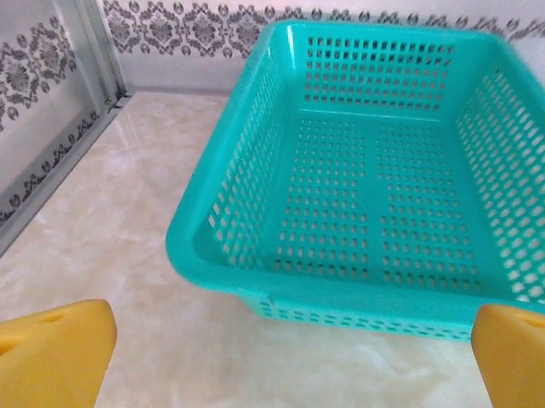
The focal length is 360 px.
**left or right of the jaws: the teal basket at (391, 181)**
right

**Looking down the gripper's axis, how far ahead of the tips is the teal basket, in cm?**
26.7

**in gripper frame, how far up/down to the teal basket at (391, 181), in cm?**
8.3 down

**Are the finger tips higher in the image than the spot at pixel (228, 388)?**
yes

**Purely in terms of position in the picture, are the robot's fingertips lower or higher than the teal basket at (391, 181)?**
lower

